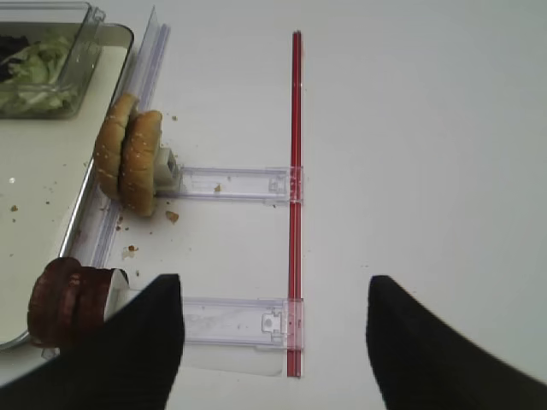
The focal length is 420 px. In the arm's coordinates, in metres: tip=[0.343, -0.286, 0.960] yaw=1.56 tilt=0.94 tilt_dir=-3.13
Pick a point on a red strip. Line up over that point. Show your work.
Red strip: pixel (293, 354)
Going straight down, the gripper lands at: (283, 396)
Error right in the image ≈ 0.007 m
Error up in the image ≈ 0.027 m
Image right, in the arm's axes = (cos(yaw), sin(yaw)) = (cos(1.56), sin(1.56)) = (0.011, 1.000)
Image up, in the arm's axes = (-sin(yaw), cos(yaw)) = (-1.000, 0.011)
Move = error right · image right + error up · image up = 0.007 · (0.011, 1.000) + 0.027 · (-1.000, 0.011) = (-0.027, 0.007) m
Target = tip + move = (0.343, -0.286) + (-0.027, 0.007) = (0.316, -0.279) m
Length of the move = √((-0.027)² + 0.007²) = 0.028 m
Lined up before the move (within 0.02 m)? 0.028 ≥ 0.02, so no
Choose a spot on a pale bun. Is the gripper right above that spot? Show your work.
Pale bun: pixel (108, 143)
Going straight down, the gripper lands at: (283, 396)
Error right in the image ≈ -0.129 m
Error up in the image ≈ 0.163 m
Image right, in the arm's axes = (cos(yaw), sin(yaw)) = (cos(1.56), sin(1.56)) = (0.011, 1.000)
Image up, in the arm's axes = (-sin(yaw), cos(yaw)) = (-1.000, 0.011)
Move = error right · image right + error up · image up = -0.129 · (0.011, 1.000) + 0.163 · (-1.000, 0.011) = (-0.164, -0.127) m
Target = tip + move = (0.343, -0.286) + (-0.164, -0.127) = (0.179, -0.413) m
Length of the move = √((-0.164)² + (-0.127)²) = 0.207 m
Lined up (within 0.02 m)? 0.207 ≥ 0.02, so no
